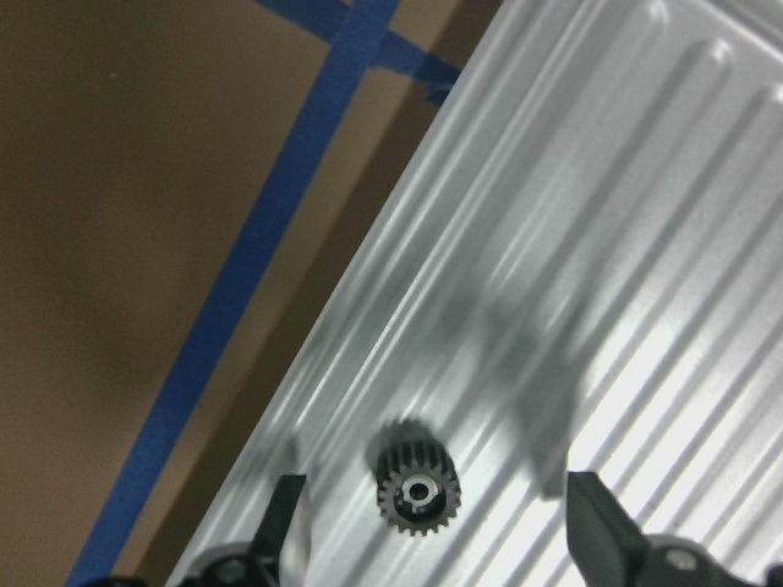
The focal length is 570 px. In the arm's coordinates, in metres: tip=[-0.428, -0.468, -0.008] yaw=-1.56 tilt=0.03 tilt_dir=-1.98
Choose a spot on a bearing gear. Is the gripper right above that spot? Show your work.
Bearing gear: pixel (420, 492)
Spot straight below the gripper: (436, 499)
Offset right in the picture ≈ -0.005 m
Offset up in the picture ≈ 0.008 m
Picture right, in the arm's axes = (cos(yaw), sin(yaw)) = (cos(-1.56), sin(-1.56)) = (0.011, -1.000)
Picture up, in the arm's axes = (-sin(yaw), cos(yaw)) = (1.000, 0.011)
Move = offset right × picture right + offset up × picture up = -0.005 × (0.011, -1.000) + 0.008 × (1.000, 0.011) = (0.008, 0.005) m
Goal = tip + move = (-0.428, -0.468) + (0.008, 0.005) = (-0.420, -0.463) m
Length of the move = √(0.008² + 0.005²) = 0.009 m
Lined up (within 0.02 m)? 0.009 < 0.02, so yes
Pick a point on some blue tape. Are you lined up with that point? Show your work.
Blue tape: pixel (360, 33)
Spot straight below the gripper: (436, 499)
Offset right in the picture ≈ -0.018 m
Offset up in the picture ≈ 0.123 m
Picture right, in the arm's axes = (cos(yaw), sin(yaw)) = (cos(-1.56), sin(-1.56)) = (0.011, -1.000)
Picture up, in the arm's axes = (-sin(yaw), cos(yaw)) = (1.000, 0.011)
Move = offset right × picture right + offset up × picture up = -0.018 × (0.011, -1.000) + 0.123 × (1.000, 0.011) = (0.123, 0.019) m
Goal = tip + move = (-0.428, -0.468) + (0.123, 0.019) = (-0.305, -0.449) m
Length of the move = √(0.123² + 0.019²) = 0.124 m
Lined up (within 0.02 m)? 0.124 ≥ 0.02, so no
